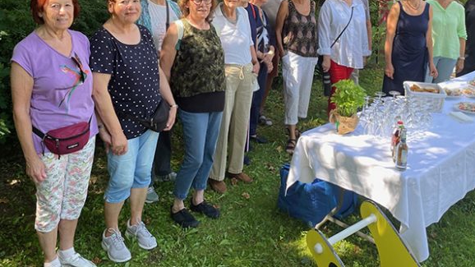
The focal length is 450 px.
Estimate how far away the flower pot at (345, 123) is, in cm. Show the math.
Endpoints: (329, 119), (358, 119)
True size ~ 19.7 cm
Apparent size = 358 - 329 = 29 px
Distance from the camera = focal length * true size / apparent size = 450 * 19.7 / 29 = 305.7 cm
